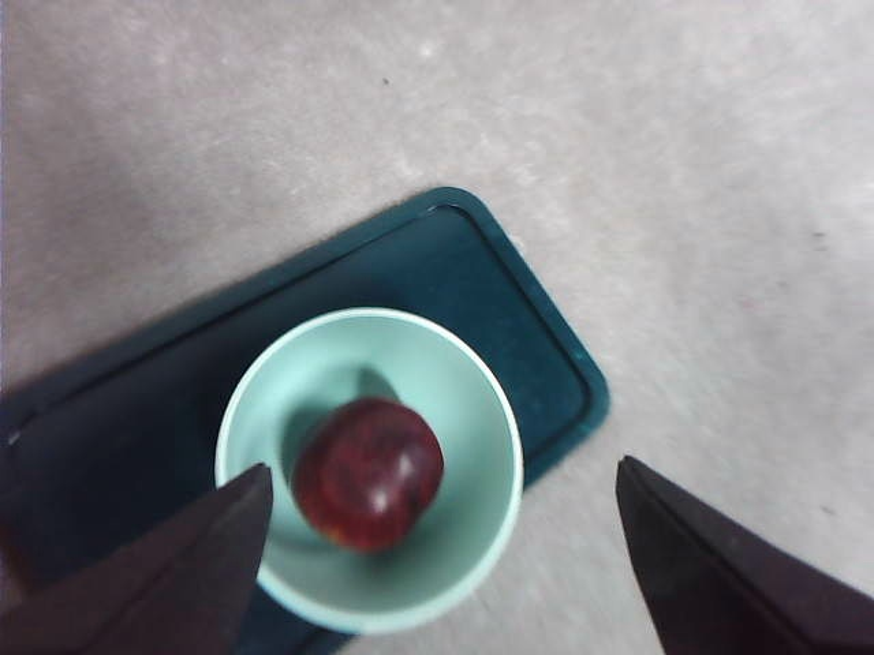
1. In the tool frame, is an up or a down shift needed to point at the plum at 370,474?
down
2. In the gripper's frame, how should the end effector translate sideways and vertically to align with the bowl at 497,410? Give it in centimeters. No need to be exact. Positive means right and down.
[+2, +6]
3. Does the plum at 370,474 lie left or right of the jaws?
left
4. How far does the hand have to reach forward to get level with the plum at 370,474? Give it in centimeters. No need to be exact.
10
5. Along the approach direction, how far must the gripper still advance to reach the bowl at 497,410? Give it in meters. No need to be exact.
0.14
